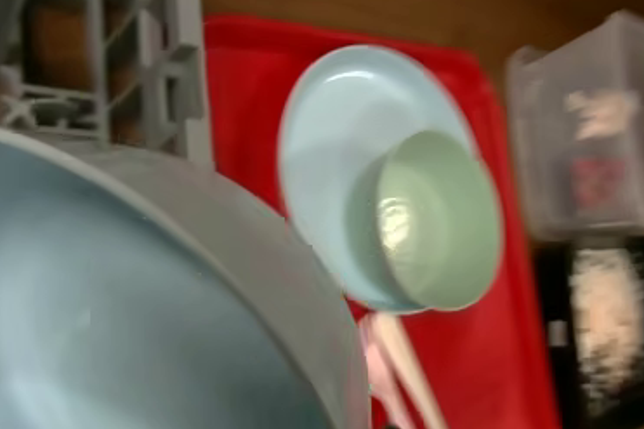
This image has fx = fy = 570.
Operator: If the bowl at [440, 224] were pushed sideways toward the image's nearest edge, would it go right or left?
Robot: right
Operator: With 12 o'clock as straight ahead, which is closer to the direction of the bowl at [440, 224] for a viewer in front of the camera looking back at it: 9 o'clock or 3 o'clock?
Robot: 9 o'clock
